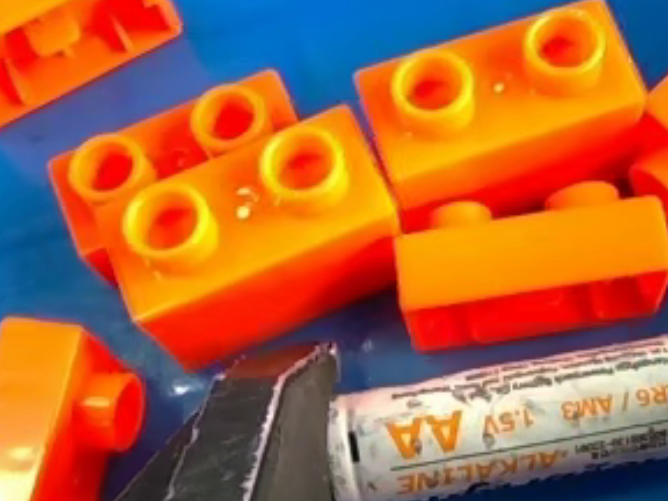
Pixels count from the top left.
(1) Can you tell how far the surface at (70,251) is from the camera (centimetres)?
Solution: 12.7 centimetres
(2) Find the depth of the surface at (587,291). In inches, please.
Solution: 4.1 inches
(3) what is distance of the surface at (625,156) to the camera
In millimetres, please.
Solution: 111 millimetres
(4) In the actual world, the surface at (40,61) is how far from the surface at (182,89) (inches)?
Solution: 0.8 inches
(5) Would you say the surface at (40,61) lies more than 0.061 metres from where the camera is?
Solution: yes
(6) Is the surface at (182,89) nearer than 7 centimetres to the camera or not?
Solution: no
